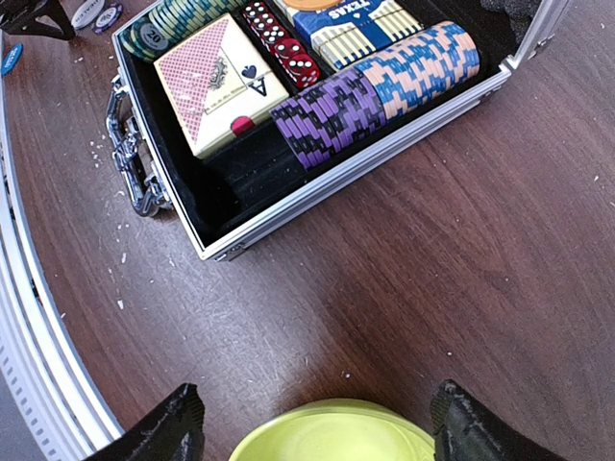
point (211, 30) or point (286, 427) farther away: Point (211, 30)
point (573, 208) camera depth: 7 inches
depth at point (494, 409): 6 inches
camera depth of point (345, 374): 7 inches
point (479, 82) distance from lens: 6 inches
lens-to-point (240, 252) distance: 7 inches
